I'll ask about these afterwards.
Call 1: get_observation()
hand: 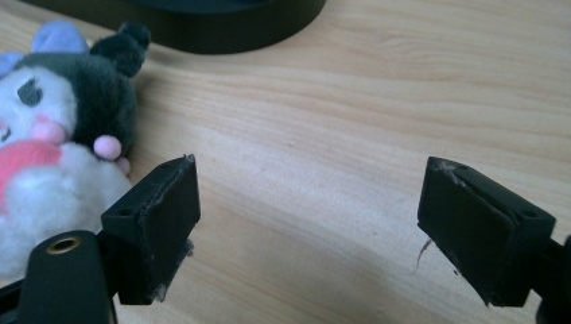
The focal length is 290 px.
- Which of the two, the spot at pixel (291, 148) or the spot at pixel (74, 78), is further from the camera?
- The spot at pixel (291, 148).
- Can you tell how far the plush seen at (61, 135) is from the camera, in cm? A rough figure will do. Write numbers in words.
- Eleven centimetres.
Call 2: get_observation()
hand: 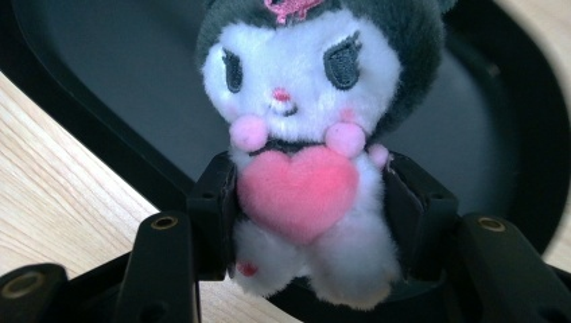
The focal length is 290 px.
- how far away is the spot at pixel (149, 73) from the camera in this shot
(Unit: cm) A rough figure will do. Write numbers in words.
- Fifteen centimetres.
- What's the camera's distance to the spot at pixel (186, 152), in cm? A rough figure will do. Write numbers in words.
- Fifteen centimetres.
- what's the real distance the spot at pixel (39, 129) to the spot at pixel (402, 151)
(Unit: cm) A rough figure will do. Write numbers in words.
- Nineteen centimetres.
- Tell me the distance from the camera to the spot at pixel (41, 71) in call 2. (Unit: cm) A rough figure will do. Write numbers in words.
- Fifteen centimetres.
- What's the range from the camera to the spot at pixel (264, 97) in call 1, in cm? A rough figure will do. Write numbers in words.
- Seventeen centimetres.
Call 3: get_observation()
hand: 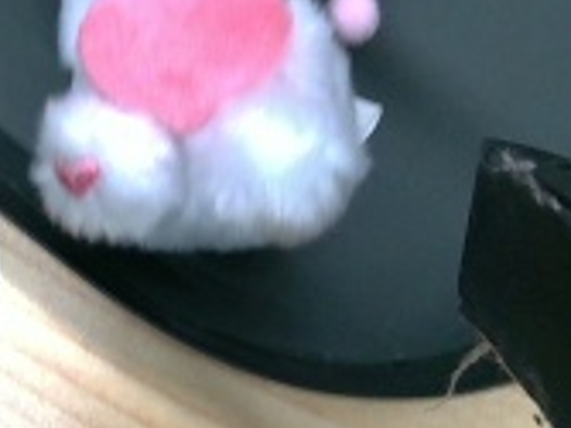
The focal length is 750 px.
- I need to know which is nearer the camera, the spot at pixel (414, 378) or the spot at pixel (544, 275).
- The spot at pixel (544, 275).
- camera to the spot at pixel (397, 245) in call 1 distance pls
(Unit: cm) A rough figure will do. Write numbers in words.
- Thirteen centimetres.
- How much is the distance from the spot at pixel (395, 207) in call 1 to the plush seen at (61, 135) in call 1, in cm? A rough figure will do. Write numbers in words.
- Fourteen centimetres.
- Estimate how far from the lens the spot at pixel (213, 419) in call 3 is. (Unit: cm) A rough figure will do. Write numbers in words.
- Sixteen centimetres.
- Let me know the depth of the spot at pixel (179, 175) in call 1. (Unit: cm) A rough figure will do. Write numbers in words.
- Eight centimetres.
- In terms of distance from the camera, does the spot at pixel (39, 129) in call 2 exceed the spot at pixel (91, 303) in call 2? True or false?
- True.
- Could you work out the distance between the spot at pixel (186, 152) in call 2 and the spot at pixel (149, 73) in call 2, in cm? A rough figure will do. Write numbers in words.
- Five centimetres.
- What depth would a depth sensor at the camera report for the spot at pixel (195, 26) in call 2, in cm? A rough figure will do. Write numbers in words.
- Fifteen centimetres.
